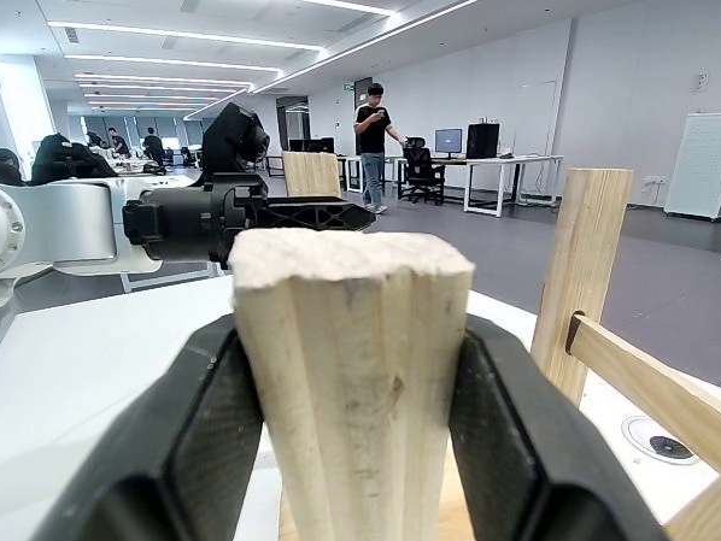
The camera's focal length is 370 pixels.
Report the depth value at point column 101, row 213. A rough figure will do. about 0.26 metres
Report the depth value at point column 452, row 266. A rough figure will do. about 0.07 metres
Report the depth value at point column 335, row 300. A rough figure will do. about 0.07 metres
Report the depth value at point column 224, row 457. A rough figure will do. about 0.07 metres
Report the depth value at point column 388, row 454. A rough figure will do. about 0.08 metres
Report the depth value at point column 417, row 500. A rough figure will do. about 0.09 metres
